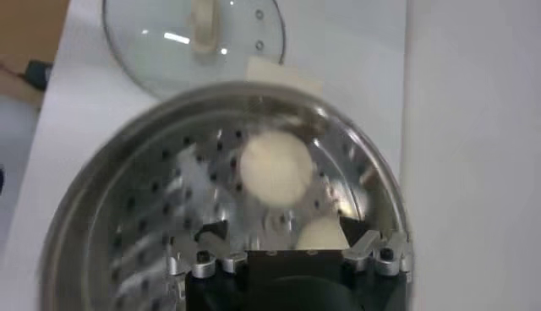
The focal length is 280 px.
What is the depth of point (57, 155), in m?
0.369
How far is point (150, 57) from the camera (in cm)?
41.7
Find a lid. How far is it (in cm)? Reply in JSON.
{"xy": [184, 43], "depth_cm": 43.3}
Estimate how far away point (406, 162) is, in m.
0.530
